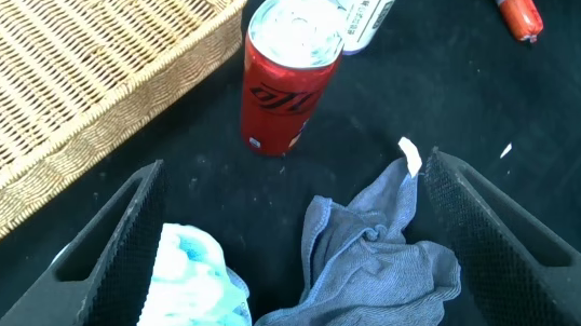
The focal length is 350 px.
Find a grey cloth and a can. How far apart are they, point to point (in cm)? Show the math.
Grey cloth: pixel (381, 282), depth ≈ 26.0 cm
Can: pixel (293, 44), depth ≈ 19.1 cm
Offset in the image plane ≈ 16.7 cm
Depth offset = 26.0 - 19.1 = 6.9 cm
Total distance = √(offset in the image plane² + depth offset²) = √(16.7² + 6.9²) = 18.1 cm
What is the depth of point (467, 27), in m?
0.392
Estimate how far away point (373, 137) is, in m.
0.341
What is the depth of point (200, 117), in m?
0.326
